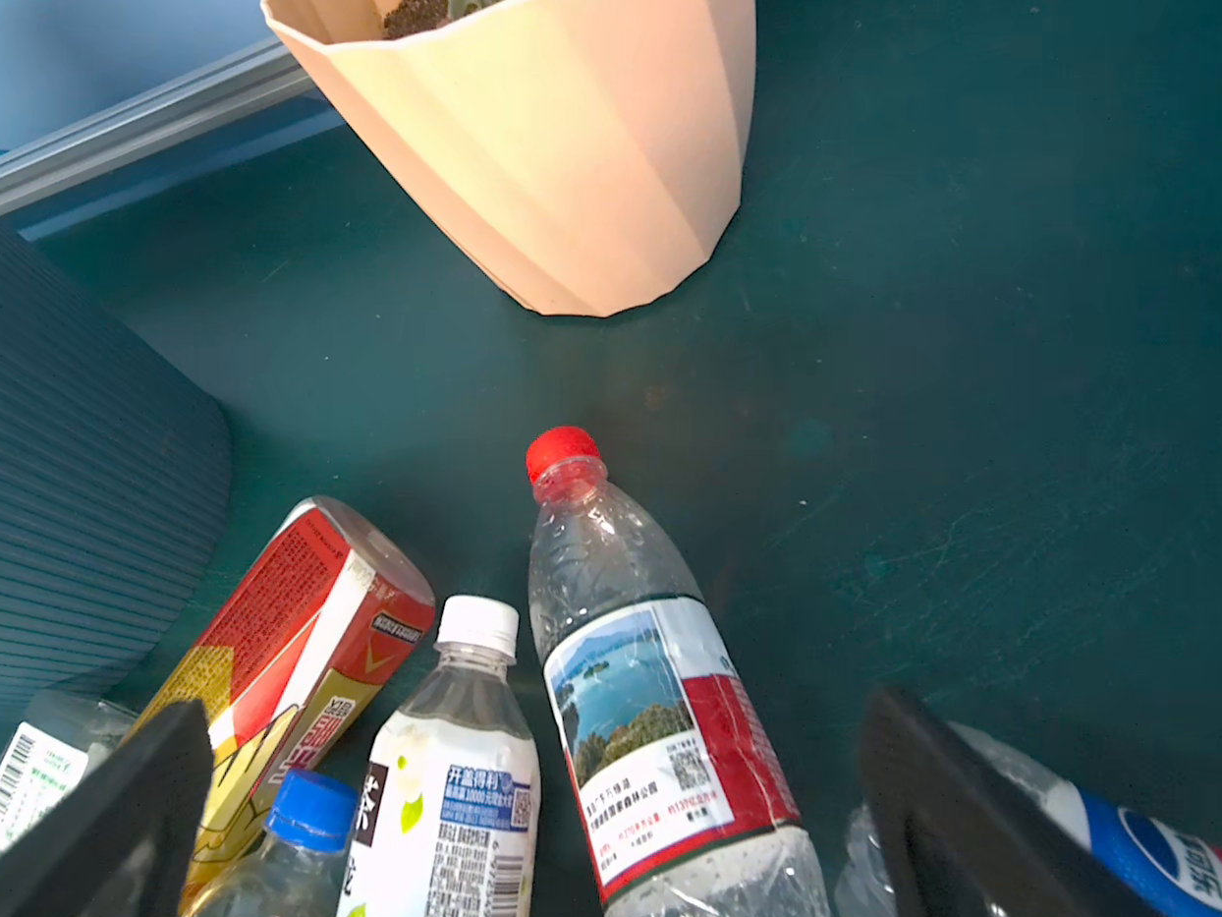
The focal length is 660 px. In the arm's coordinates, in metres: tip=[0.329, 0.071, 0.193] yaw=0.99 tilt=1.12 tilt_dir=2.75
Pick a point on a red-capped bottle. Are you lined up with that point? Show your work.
Red-capped bottle: at (656, 709)
Where the gripper would land if lowered vertically: (653, 794)
Gap right in the image ≈ 0.003 m
Gap up in the image ≈ 0.020 m
Image right, in the arm's axes = (cos(yaw), sin(yaw)) = (cos(0.99), sin(0.99)) = (0.549, 0.836)
Image up, in the arm's axes = (-sin(yaw), cos(yaw)) = (-0.836, 0.549)
Move = gap right × image right + gap up × image up = 0.003 × (0.549, 0.836) + 0.020 × (-0.836, 0.549) = (-0.015, 0.013) m
Goal = tip + move = (0.329, 0.071) + (-0.015, 0.013) = (0.314, 0.084) m
Length of the move = √((-0.015)² + 0.013²) = 0.01985 m
Lined up (within 0.02 m)? 0.01985 < 0.02, so yes
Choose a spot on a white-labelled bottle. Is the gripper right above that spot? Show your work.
White-labelled bottle: at (442, 812)
Where the gripper would land if lowered vertically: (653, 794)
Gap right in the image ≈ -0.068 m
Gap up in the image ≈ -0.002 m
Image right, in the arm's axes = (cos(yaw), sin(yaw)) = (cos(0.99), sin(0.99)) = (0.549, 0.836)
Image up, in the arm's axes = (-sin(yaw), cos(yaw)) = (-0.836, 0.549)
Move = gap right × image right + gap up × image up = -0.068 × (0.549, 0.836) + (-0.002) × (-0.836, 0.549) = (-0.036, -0.058) m
Goal = tip + move = (0.329, 0.071) + (-0.036, -0.058) = (0.293, 0.013) m
Length of the move = √((-0.036)² + (-0.058)²) = 0.068 m
Lined up (within 0.02 m)? 0.068 ≥ 0.02, so no
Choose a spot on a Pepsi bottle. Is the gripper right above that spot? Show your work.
Pepsi bottle: at (1198, 884)
Where the gripper would land if lowered vertically: (653, 794)
Gap right in the image ≈ 0.115 m
Gap up in the image ≈ -0.019 m
Image right, in the arm's axes = (cos(yaw), sin(yaw)) = (cos(0.99), sin(0.99)) = (0.549, 0.836)
Image up, in the arm's axes = (-sin(yaw), cos(yaw)) = (-0.836, 0.549)
Move = gap right × image right + gap up × image up = 0.115 × (0.549, 0.836) + (-0.019) × (-0.836, 0.549) = (0.079, 0.086) m
Goal = tip + move = (0.329, 0.071) + (0.079, 0.086) = (0.408, 0.157) m
Length of the move = √(0.079² + 0.086²) = 0.117 m
Lined up (within 0.02 m)? 0.117 ≥ 0.02, so no
